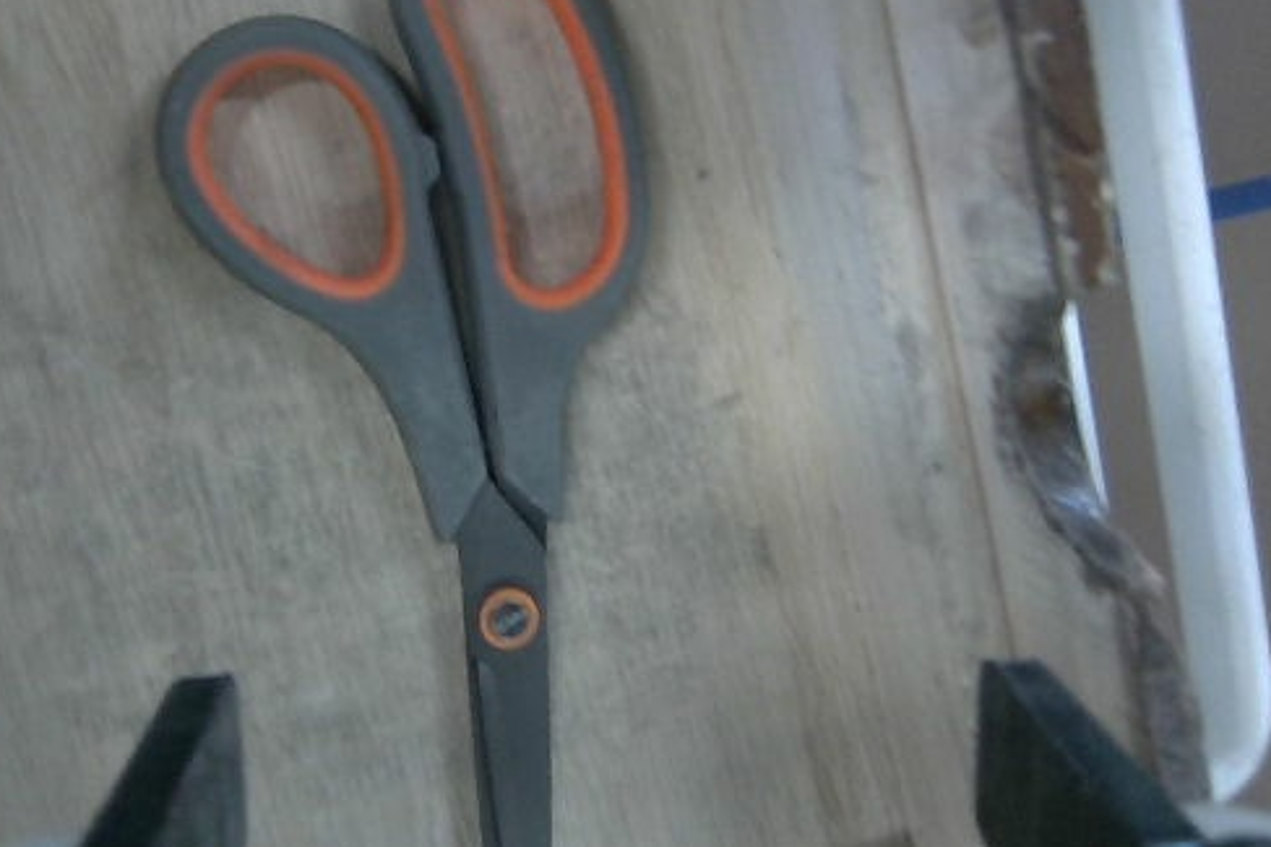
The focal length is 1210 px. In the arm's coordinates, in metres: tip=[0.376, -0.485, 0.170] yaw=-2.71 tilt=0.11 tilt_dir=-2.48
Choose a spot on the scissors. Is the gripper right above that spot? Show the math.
Scissors: pixel (511, 741)
Where the gripper would land: (554, 579)
Gap right in the image: about -0.008 m
Gap up in the image: about -0.028 m
Image right, in the arm's axes = (cos(yaw), sin(yaw)) = (cos(-2.71), sin(-2.71)) = (-0.908, -0.418)
Image up, in the arm's axes = (-sin(yaw), cos(yaw)) = (0.418, -0.908)
Move = gap right * image right + gap up * image up = -0.008 * (-0.908, -0.418) + (-0.028) * (0.418, -0.908) = (-0.004, 0.029) m
Target = tip + move = (0.376, -0.485) + (-0.004, 0.029) = (0.372, -0.456) m
Length of the move = sqrt((-0.004)^2 + 0.029^2) = 0.029 m
Lined up (within 0.02 m)? 0.029 >= 0.02, so no
